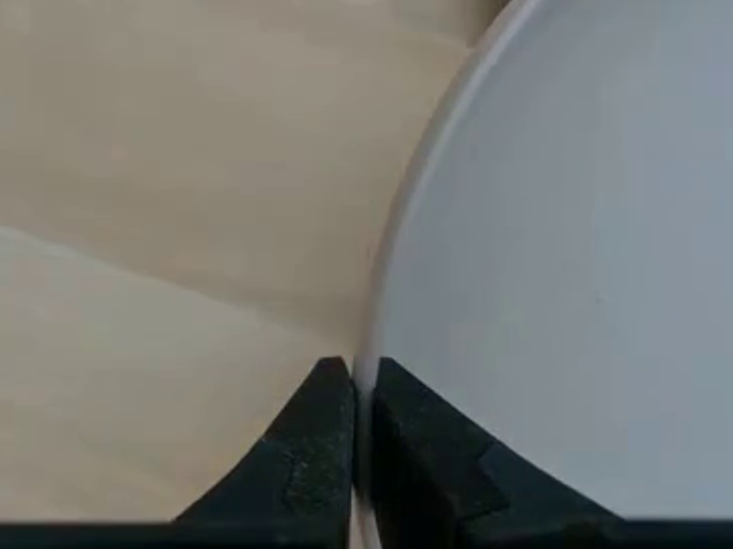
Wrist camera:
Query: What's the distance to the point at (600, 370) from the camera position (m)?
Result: About 0.136 m.
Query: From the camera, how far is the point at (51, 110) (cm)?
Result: About 19.7 cm.
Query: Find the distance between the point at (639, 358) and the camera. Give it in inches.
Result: About 5.5 in.
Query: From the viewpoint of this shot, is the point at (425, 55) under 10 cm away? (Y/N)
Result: N.
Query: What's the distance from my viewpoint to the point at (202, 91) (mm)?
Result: About 206 mm.
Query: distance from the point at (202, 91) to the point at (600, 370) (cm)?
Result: About 14.4 cm.
